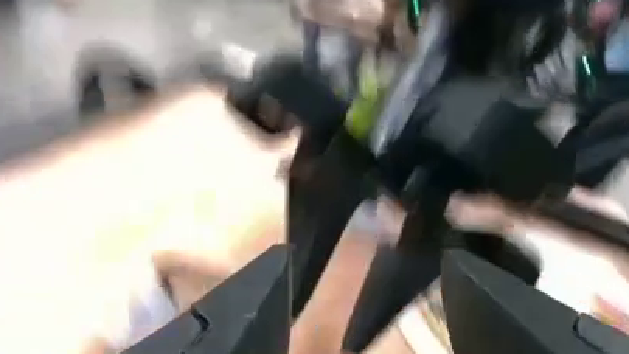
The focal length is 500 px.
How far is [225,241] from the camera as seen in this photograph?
0.476m

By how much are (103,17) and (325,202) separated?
155.92 inches

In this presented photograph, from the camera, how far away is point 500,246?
259 mm

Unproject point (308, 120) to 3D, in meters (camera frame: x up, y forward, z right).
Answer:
(0.024, 0.217, -0.002)

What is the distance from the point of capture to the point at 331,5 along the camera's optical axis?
189.8cm

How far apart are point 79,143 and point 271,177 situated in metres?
0.214

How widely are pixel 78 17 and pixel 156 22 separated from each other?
0.519 m

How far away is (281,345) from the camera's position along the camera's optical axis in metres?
0.090

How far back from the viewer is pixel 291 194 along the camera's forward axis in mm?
262

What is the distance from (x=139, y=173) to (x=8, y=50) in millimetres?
2800

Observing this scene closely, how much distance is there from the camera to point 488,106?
0.218m

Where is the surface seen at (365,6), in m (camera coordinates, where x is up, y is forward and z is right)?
(0.671, 1.992, 0.204)

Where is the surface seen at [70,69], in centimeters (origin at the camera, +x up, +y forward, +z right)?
(59.8, 283.6, -135.1)

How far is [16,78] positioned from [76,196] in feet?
8.185

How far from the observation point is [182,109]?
71.6 cm

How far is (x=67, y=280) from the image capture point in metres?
0.381

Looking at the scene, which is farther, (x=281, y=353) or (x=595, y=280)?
(x=595, y=280)

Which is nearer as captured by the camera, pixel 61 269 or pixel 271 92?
pixel 271 92

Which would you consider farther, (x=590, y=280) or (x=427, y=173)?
(x=590, y=280)

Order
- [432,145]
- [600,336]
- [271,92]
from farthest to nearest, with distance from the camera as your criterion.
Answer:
[432,145] > [271,92] > [600,336]

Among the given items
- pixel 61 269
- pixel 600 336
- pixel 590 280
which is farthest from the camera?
pixel 590 280

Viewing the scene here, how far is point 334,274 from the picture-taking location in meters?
0.477
